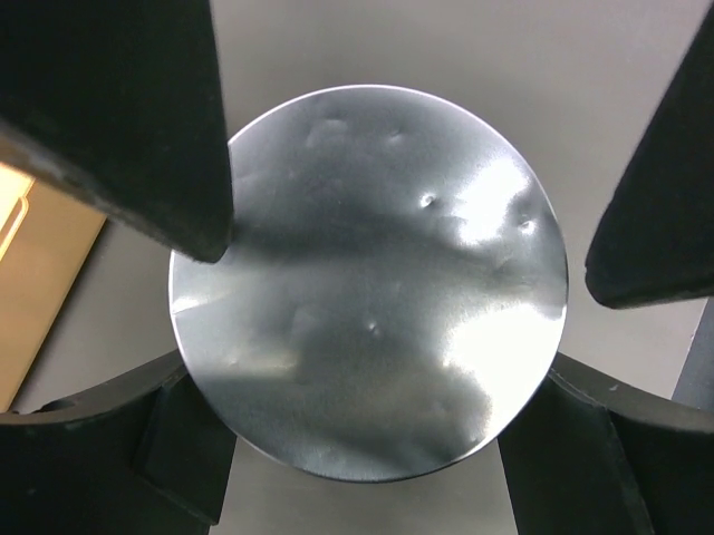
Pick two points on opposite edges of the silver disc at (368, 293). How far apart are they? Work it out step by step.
Physical span ≈ 8.3 cm
Edge pixels: (283, 462), (463, 109)
Apparent span = √((463 - 283)² + (462 - 109)²) = 396 px
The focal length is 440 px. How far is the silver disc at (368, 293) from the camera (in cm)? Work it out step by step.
Distance from the camera = focal length × physical span / apparent span = 440 × 8.3 / 396 = 9.2 cm
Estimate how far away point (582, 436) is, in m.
0.075
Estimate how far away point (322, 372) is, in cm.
8.5
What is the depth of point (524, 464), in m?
0.104
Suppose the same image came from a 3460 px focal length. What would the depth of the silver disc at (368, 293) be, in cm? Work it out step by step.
Distance from the camera = focal length × physical span / apparent span = 3460 × 8.3 / 396 = 72.5 cm
